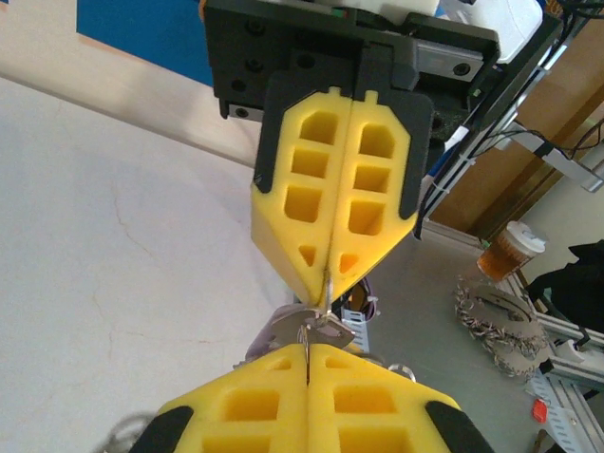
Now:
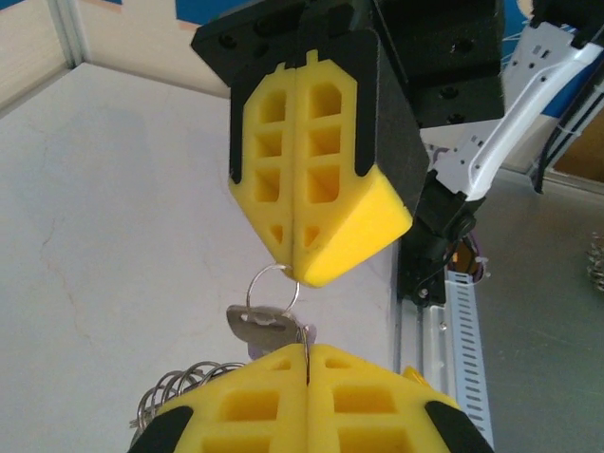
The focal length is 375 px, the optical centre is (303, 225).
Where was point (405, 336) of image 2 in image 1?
hidden
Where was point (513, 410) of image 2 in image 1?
hidden
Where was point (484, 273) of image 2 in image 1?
[375, 311]
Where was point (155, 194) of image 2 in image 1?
[34, 220]
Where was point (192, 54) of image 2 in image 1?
[91, 71]
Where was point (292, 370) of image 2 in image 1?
on the gripper
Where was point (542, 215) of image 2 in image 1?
[420, 258]
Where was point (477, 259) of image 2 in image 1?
[369, 299]
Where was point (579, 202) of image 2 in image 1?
[447, 248]
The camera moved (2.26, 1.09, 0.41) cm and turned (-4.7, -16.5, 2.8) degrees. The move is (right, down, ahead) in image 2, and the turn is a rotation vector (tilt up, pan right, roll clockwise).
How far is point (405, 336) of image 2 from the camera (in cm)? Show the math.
Match in image 1: hidden, so can't triangulate
Depth by eye ≈ 49.2 cm
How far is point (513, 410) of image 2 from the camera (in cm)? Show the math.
Match in image 1: hidden, so can't triangulate
Depth by eye ≈ 44.8 cm
